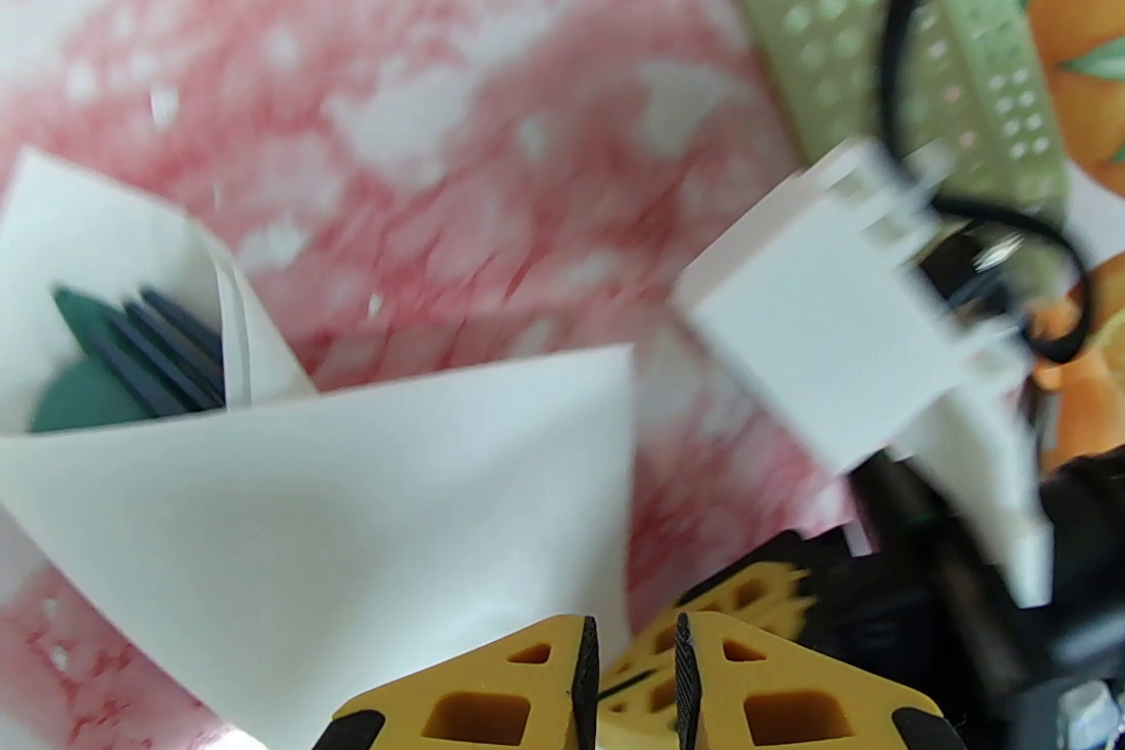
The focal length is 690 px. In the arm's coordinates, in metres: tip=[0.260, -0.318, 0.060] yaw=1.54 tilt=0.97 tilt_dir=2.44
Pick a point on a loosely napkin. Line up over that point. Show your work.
Loosely napkin: at (301, 548)
Going straight down, the gripper lands at: (428, 568)
Gap right in the image ≈ -0.027 m
Gap up in the image ≈ 0.004 m
Image right, in the arm's axes = (cos(yaw), sin(yaw)) = (cos(1.54), sin(1.54)) = (0.031, 1.000)
Image up, in the arm's axes = (-sin(yaw), cos(yaw)) = (-1.000, 0.031)
Move = gap right * image right + gap up * image up = -0.027 * (0.031, 1.000) + 0.004 * (-1.000, 0.031) = (-0.005, -0.027) m
Target = tip + move = (0.260, -0.318) + (-0.005, -0.027) = (0.255, -0.345) m
Length of the move = sqrt((-0.005)^2 + (-0.027)^2) = 0.027 m
Lined up before the move (within 0.02 m)? 0.027 >= 0.02, so no
